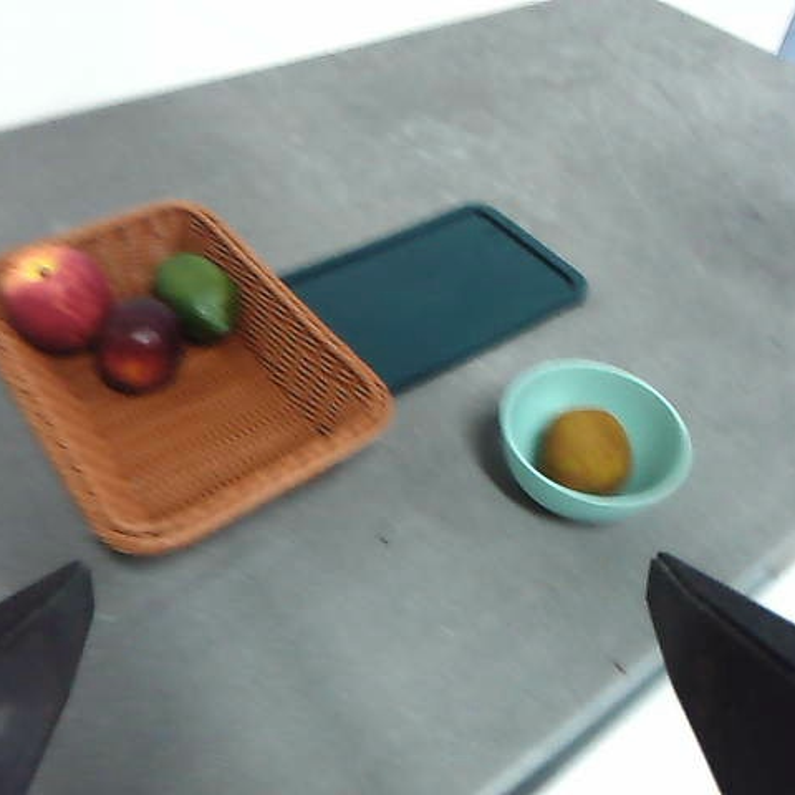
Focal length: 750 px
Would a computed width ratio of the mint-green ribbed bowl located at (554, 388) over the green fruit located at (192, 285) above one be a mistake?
no
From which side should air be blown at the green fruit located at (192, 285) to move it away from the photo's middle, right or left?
right
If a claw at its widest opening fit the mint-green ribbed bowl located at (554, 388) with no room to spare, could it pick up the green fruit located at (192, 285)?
yes
